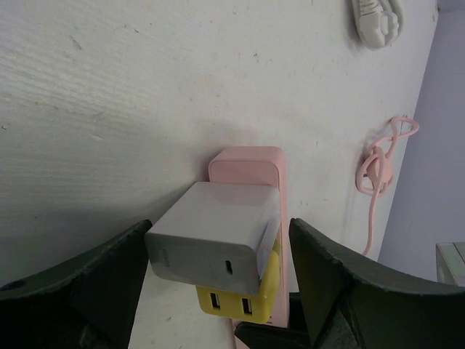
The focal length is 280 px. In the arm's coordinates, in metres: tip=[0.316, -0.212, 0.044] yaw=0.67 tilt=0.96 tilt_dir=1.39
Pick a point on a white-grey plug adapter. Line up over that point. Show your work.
White-grey plug adapter: at (219, 235)
Going straight down, the gripper lands at: (221, 223)
Error right in the image ≈ -0.018 m
Error up in the image ≈ 0.006 m (measured in the arm's xy plane; from this camera angle, the point appears below the landing spot)
Image right, in the arm's axes = (cos(yaw), sin(yaw)) = (cos(0.67), sin(0.67)) = (0.784, 0.621)
Image up, in the arm's axes = (-sin(yaw), cos(yaw)) = (-0.621, 0.784)
Move = error right × image right + error up × image up = -0.018 × (0.784, 0.621) + 0.006 × (-0.621, 0.784) = (-0.018, -0.006) m
Goal = tip + move = (0.316, -0.212) + (-0.018, -0.006) = (0.298, -0.218) m
Distance to move = √((-0.018)² + (-0.006)²) = 0.019 m
Lined up before moving (within 0.02 m)? 0.019 < 0.02, so yes
